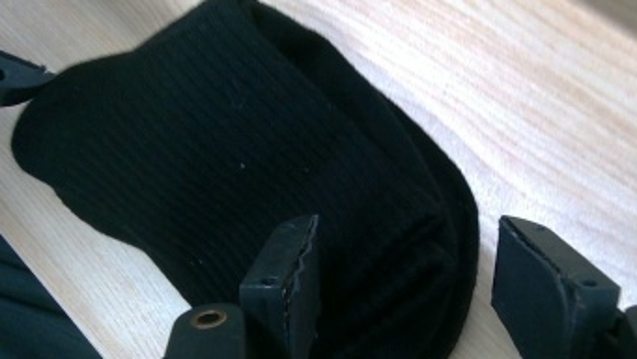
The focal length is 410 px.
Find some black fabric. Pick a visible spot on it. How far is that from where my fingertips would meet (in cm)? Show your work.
Where the fingertips would meet: pixel (404, 251), depth ≈ 11.2 cm
Black fabric: pixel (206, 135), depth ≈ 10.7 cm
Ahead = object depth − fingertip depth = 10.7 − 11.2 = -0.5 cm
Right of the fingertips ≈ -5.3 cm
Down from the fingertips ≈ -3.1 cm
Total distance = √(ahead² + right² + down²) = √((-0.5)² + (-5.3)² + (-3.1)²) = 6.2 cm
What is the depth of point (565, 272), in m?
0.073
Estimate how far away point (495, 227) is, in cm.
12.9
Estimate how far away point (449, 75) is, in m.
0.139
